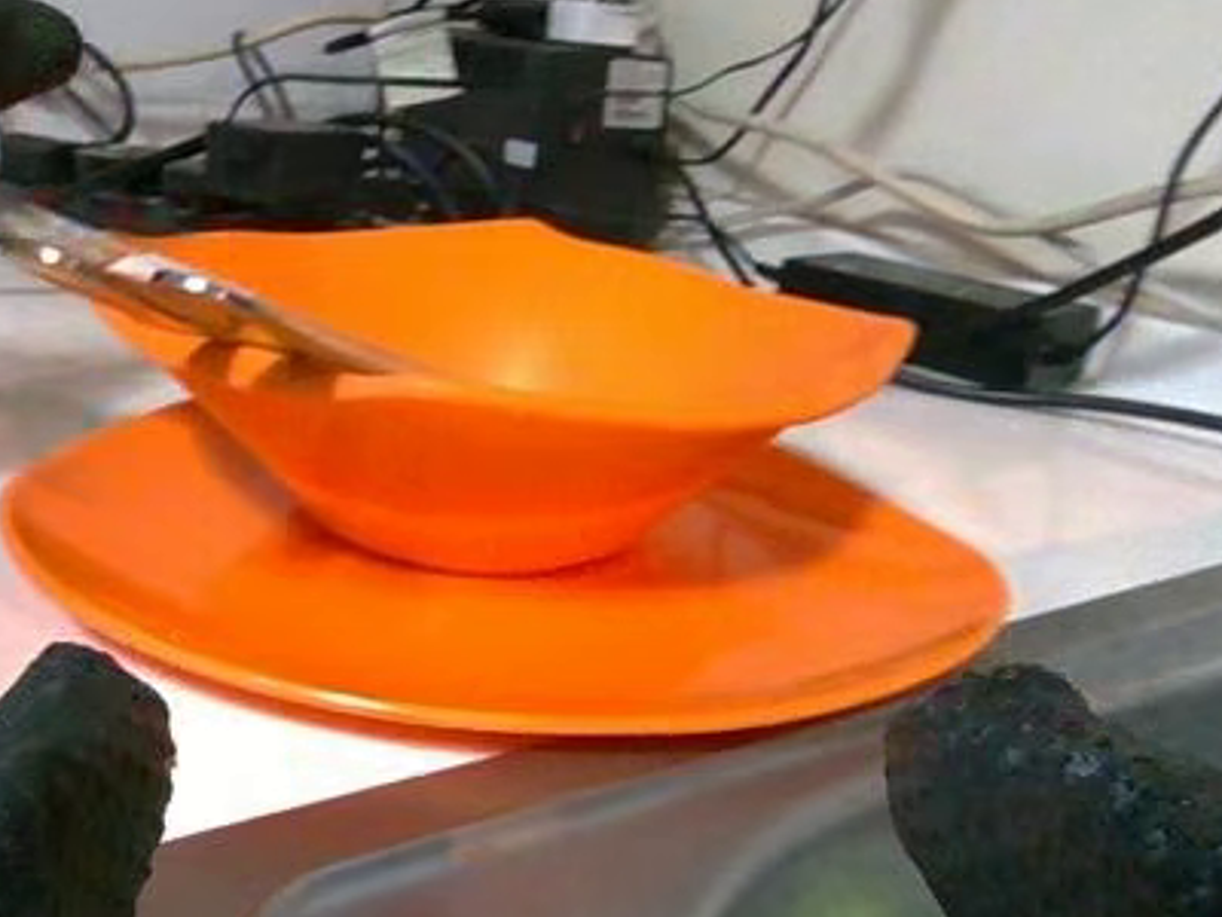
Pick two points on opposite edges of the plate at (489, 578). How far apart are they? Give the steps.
Real size ≈ 22.0 cm
Opposite edges: (10, 544), (1003, 616)
Size in pixels = √((1003 - 10)² + (616 - 544)²) = 996 px
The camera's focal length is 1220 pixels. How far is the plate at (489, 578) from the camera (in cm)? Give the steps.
Depth = focal length × real size / size in pixels = 1220 × 22.0 / 996 = 26.9 cm
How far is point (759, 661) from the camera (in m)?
0.261
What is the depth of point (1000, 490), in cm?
40.9
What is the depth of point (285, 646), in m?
0.254
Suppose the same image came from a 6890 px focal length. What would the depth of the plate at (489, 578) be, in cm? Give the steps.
Depth = focal length × real size / size in pixels = 6890 × 22.0 / 996 = 152.2 cm
